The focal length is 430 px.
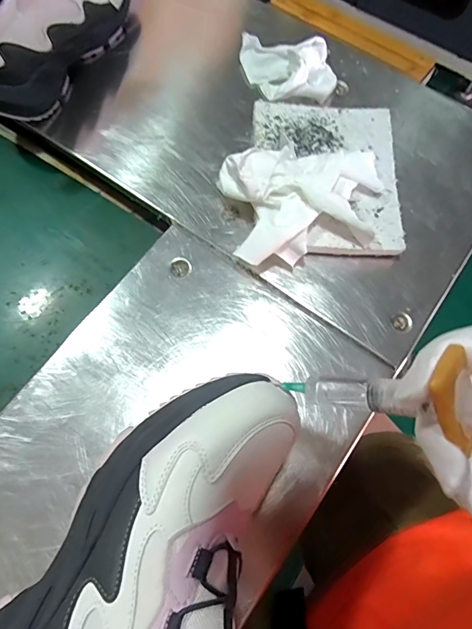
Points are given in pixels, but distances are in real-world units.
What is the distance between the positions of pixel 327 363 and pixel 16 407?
0.248m

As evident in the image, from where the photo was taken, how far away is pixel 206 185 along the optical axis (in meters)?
0.413

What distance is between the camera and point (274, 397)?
24.4 centimetres

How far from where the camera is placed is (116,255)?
0.422 metres

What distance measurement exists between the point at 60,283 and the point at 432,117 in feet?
1.358

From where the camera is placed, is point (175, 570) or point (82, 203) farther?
point (82, 203)

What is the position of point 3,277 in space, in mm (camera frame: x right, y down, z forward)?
(-221, -35, 407)

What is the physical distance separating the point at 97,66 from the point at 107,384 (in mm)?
362

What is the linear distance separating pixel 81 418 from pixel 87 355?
50 millimetres

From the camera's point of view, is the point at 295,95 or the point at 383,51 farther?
the point at 383,51

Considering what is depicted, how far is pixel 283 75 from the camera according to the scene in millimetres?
452

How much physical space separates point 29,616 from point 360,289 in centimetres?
31.8

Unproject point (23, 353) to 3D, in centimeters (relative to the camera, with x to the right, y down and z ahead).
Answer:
(-18.9, 3.5, 38.1)

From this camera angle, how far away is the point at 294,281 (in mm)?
375

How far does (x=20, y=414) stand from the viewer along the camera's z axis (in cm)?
33.0

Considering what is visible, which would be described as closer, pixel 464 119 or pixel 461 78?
pixel 464 119

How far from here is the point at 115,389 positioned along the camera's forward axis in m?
0.339

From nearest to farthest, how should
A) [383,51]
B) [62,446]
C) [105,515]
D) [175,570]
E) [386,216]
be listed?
[175,570] → [105,515] → [62,446] → [386,216] → [383,51]

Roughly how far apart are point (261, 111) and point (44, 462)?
1.196ft

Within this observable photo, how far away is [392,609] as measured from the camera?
0.333 meters

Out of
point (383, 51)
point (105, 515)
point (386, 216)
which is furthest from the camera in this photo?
point (383, 51)

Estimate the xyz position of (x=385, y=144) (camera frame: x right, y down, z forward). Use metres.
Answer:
(0.143, -0.163, 0.410)

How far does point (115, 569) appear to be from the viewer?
0.199 metres
